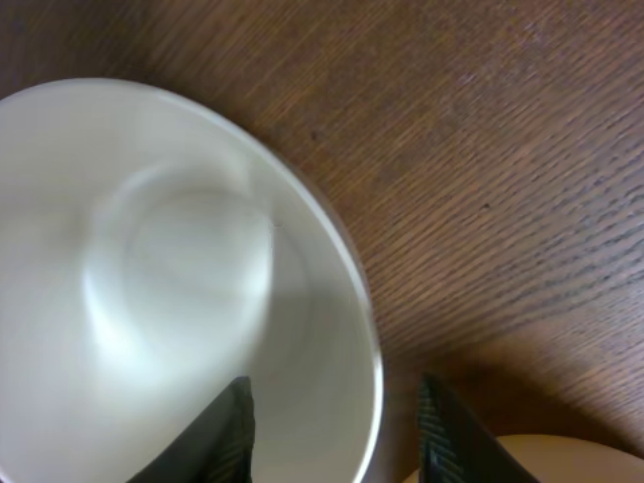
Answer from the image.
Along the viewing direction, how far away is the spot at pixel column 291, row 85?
0.170 metres
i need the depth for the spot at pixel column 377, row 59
0.160 metres
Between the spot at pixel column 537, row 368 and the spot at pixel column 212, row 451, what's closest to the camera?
the spot at pixel column 212, row 451
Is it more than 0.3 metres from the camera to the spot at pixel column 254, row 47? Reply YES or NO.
NO
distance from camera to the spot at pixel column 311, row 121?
0.171 metres
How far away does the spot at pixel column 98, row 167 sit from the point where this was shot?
0.187 metres
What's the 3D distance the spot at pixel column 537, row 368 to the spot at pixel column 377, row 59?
0.135 metres
